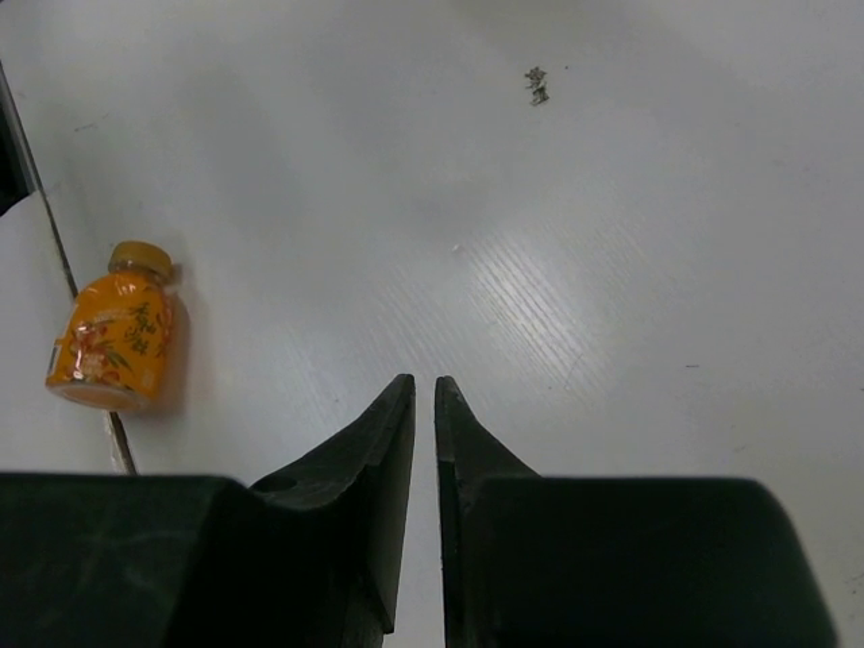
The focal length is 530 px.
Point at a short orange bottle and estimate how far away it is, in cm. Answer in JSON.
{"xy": [110, 351], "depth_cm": 33.7}
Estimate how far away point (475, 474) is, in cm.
8.0
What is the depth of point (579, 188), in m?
0.324
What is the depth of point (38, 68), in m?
0.539
